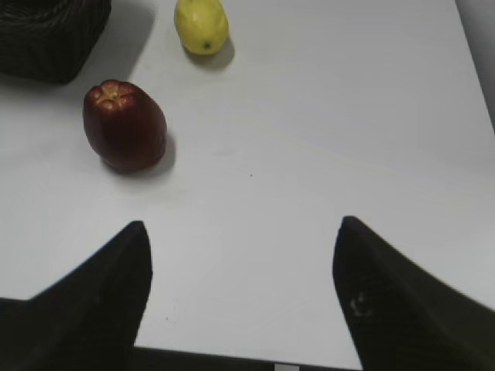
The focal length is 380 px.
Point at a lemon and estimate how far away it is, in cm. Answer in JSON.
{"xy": [202, 23], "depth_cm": 42.5}
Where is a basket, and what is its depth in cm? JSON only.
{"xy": [49, 36], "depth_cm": 36.5}
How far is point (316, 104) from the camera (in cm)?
44.0
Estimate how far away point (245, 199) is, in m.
0.372
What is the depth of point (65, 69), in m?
0.417
